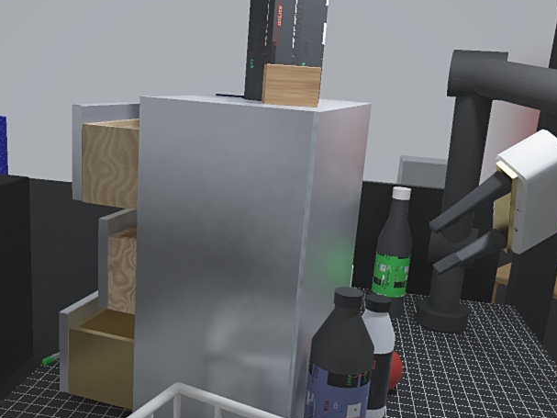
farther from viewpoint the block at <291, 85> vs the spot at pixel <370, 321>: spot at pixel <370, 321>
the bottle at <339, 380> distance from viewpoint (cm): 62.0
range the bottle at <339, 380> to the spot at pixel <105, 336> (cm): 27.5
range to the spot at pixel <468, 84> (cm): 87.6
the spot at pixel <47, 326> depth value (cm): 255.7
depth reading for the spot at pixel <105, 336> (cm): 69.2
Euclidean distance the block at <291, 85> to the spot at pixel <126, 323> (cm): 41.2
